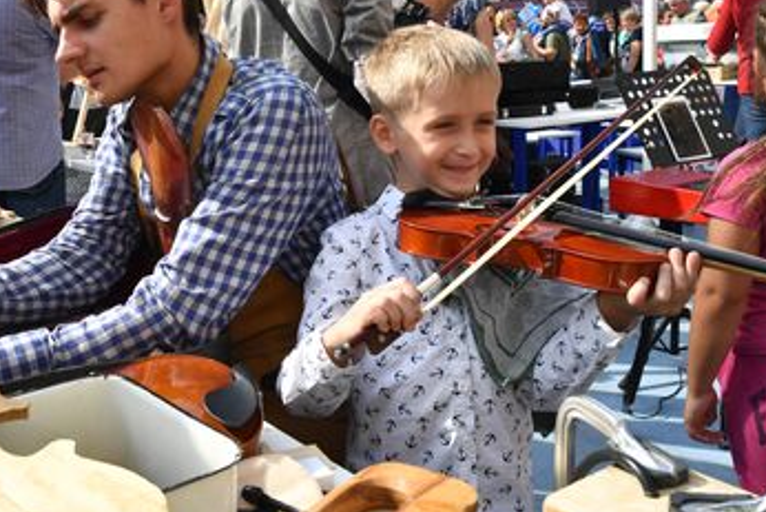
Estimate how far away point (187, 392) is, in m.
0.92
